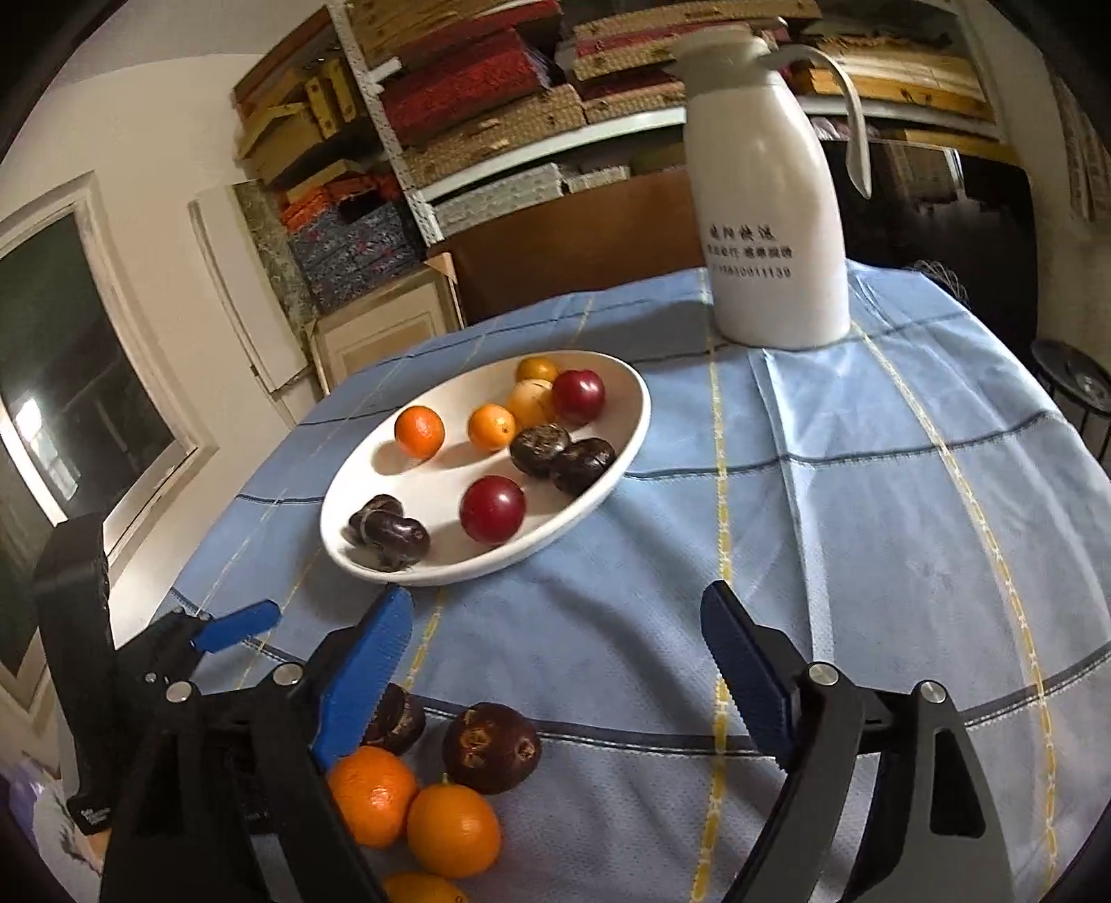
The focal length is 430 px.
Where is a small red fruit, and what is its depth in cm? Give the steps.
Pixel: (491, 509)
Edge pixels: (477, 540), (508, 478)
Size in the image = √((508 - 477)² + (540 - 478)²) = 69 px
Physical size ≈ 3.8 cm
Depth = focal length × physical size / size in the image = 430 × 3.8 / 69 = 23.7 cm
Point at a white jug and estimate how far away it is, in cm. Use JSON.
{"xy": [762, 183], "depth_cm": 24.9}
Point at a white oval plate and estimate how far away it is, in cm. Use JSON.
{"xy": [430, 490], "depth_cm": 31.8}
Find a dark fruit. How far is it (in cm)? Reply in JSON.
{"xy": [491, 747], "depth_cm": 14.1}
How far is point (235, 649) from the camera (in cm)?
25.2
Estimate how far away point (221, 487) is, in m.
1.053
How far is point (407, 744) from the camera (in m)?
0.158
